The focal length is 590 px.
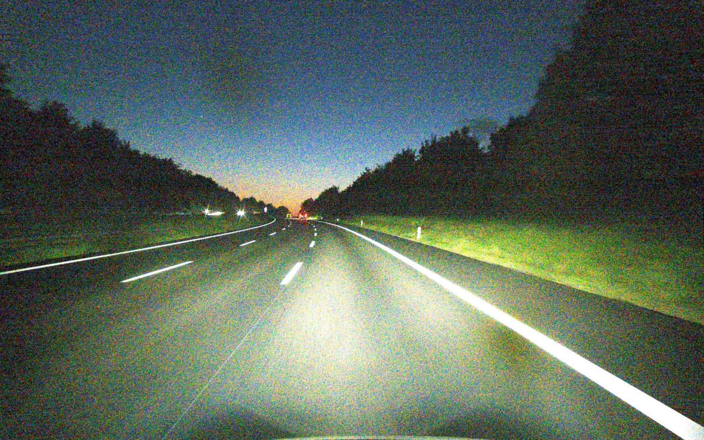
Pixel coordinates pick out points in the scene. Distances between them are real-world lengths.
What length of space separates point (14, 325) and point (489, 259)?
1769cm

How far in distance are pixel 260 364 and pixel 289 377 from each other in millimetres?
647

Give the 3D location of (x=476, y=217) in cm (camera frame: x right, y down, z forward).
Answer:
(766, 9, 3808)

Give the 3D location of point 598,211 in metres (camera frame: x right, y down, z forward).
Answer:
(8.71, -0.19, 21.41)

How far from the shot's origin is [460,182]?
47.1 meters

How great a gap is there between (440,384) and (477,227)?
30.0m

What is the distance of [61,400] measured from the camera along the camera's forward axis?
4.99 meters

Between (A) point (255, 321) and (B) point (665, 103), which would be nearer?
(A) point (255, 321)

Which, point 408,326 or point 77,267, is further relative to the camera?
point 77,267

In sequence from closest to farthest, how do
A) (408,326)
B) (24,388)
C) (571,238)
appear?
1. (24,388)
2. (408,326)
3. (571,238)

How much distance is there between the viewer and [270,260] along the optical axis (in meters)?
21.1

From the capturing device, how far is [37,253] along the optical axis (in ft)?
67.6

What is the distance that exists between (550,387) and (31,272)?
50.8 ft

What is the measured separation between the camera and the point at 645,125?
23230mm

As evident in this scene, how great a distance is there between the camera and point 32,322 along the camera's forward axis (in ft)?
28.6

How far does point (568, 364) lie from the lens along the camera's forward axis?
639cm

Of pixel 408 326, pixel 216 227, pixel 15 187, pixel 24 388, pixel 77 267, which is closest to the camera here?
pixel 24 388

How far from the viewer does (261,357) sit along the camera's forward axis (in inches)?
260

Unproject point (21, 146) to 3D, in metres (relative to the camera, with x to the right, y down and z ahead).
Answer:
(-36.85, -7.27, 64.78)

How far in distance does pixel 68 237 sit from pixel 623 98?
1023 inches

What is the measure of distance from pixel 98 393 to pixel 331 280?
9.64 metres

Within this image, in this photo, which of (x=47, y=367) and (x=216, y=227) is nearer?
(x=47, y=367)

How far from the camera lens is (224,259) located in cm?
2212
